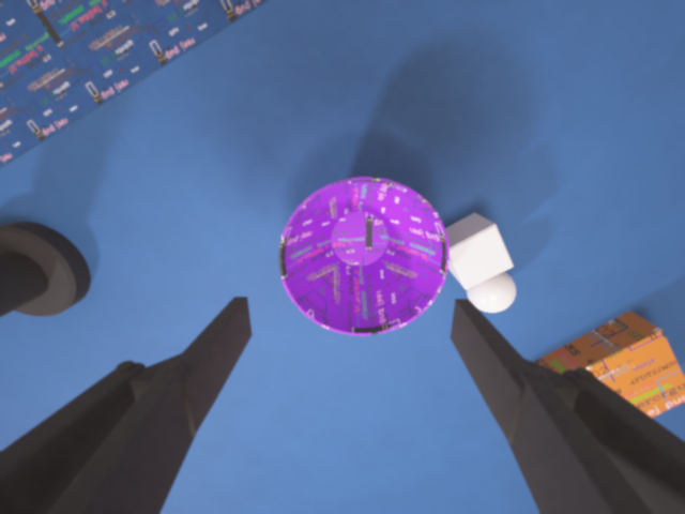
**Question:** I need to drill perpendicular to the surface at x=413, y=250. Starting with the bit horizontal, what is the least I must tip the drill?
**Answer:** ~32 deg

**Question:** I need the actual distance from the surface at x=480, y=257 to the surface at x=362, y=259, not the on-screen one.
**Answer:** ~0.099 meters

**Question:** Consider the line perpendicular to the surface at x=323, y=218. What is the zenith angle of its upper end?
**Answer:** ~57 deg

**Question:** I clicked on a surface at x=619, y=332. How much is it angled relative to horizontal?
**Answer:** ~90 deg

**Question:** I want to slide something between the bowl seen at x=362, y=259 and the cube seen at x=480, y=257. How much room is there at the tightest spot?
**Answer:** ~0.013 meters

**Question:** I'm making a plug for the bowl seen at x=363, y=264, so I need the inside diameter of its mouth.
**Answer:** ~0.119 meters

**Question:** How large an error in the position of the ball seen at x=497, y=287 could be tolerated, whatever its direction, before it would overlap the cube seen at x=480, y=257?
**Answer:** ~0.005 meters

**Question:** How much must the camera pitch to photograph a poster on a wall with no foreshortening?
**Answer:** ~69 deg

